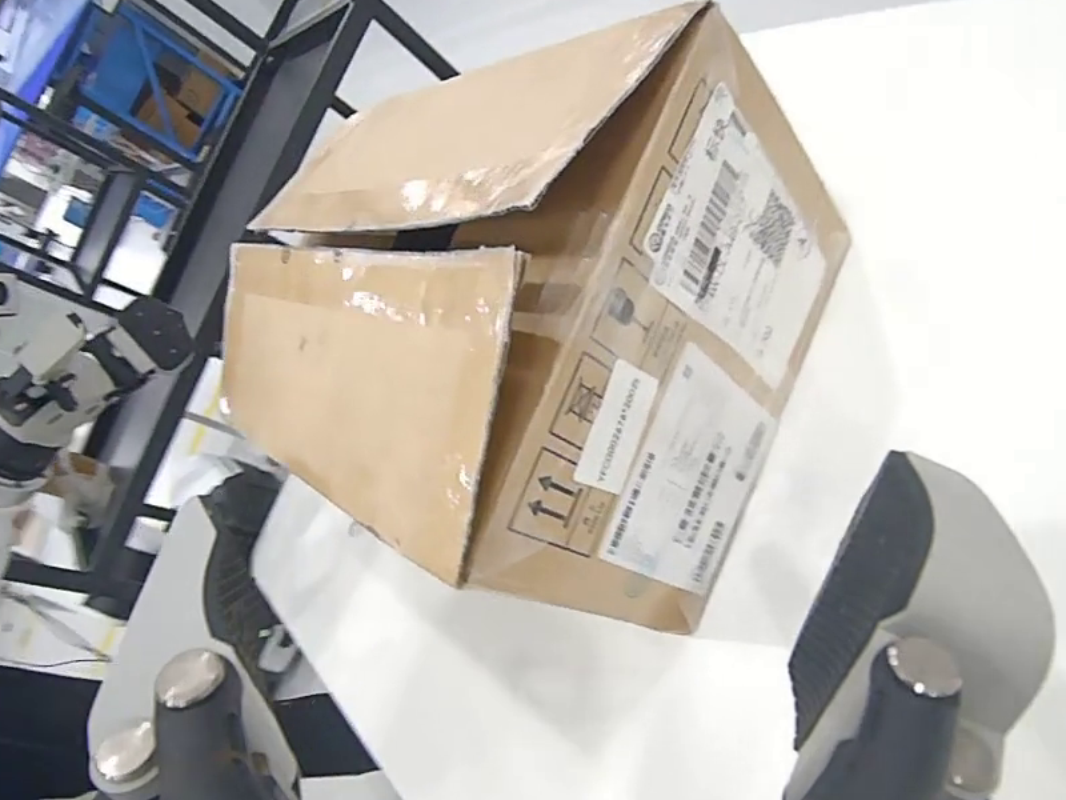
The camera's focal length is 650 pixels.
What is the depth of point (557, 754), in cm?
38.2
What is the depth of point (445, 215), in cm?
25.0
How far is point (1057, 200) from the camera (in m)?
0.283
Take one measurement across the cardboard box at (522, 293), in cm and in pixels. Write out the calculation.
Physical size ≈ 23.2 cm
Edge pixels: (416, 562), (630, 22)
Apparent size = √((630 - 416)² + (562 - 22)²) = 581 px
